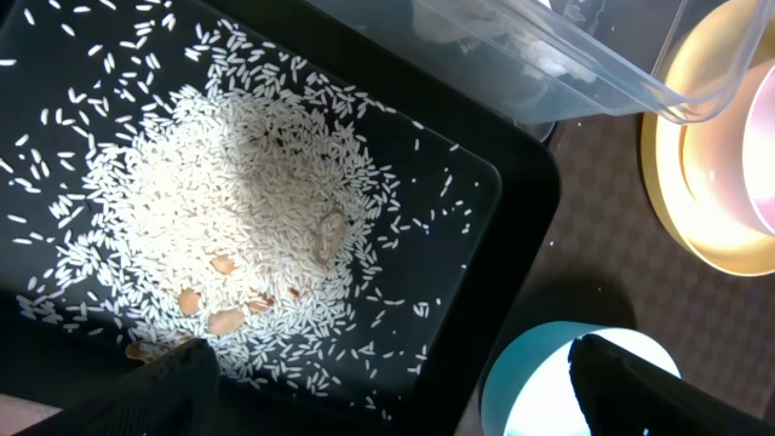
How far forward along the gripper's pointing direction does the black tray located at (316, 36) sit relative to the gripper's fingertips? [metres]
0.131 m

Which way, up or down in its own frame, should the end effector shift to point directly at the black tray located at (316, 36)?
up

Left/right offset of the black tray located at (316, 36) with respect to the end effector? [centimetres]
left 3.4 cm

